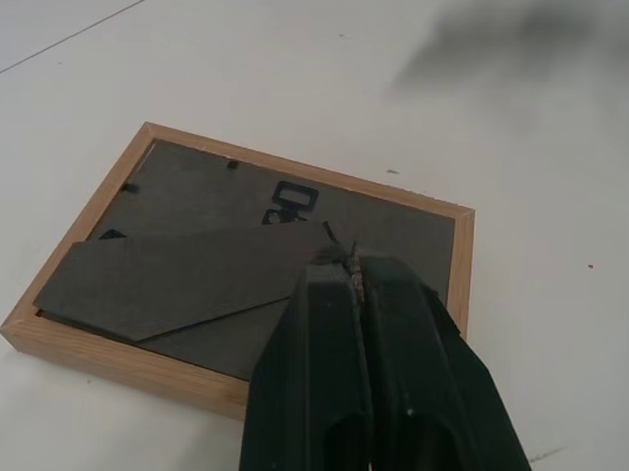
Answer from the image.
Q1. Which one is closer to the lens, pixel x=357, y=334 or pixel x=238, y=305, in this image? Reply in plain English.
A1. Between pixel x=357, y=334 and pixel x=238, y=305, the lens is nearest to pixel x=357, y=334.

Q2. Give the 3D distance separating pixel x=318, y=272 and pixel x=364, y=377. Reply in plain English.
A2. Taking depth into account, pixel x=318, y=272 and pixel x=364, y=377 are 24 mm apart.

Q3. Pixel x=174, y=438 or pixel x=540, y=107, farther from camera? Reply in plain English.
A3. Between pixel x=174, y=438 and pixel x=540, y=107, the greater distance from the camera belongs to pixel x=540, y=107.

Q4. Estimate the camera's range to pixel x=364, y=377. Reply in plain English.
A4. Seen from the camera, pixel x=364, y=377 lies at a depth of 62 mm.

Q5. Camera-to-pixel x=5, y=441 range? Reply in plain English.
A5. Judging by eye, pixel x=5, y=441 is 162 mm from the camera.

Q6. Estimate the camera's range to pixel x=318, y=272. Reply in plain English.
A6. Seen from the camera, pixel x=318, y=272 lies at a depth of 83 mm.

